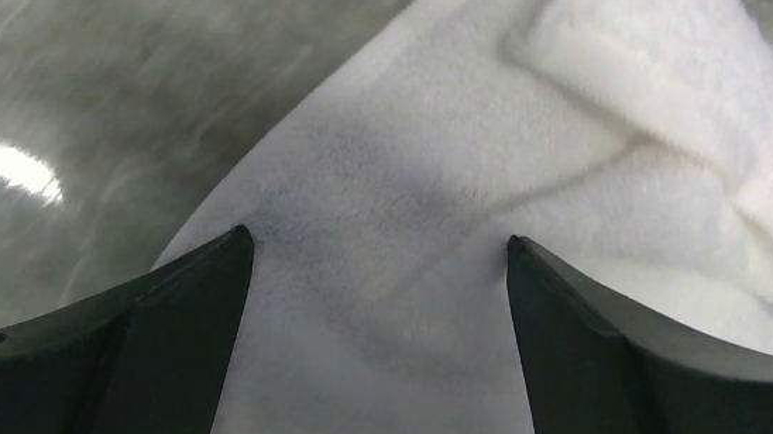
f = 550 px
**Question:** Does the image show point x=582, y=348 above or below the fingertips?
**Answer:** below

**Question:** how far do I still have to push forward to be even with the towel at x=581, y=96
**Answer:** 2.0 in

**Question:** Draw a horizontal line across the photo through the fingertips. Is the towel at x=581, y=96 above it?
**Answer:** yes

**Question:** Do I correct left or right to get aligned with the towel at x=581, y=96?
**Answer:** right

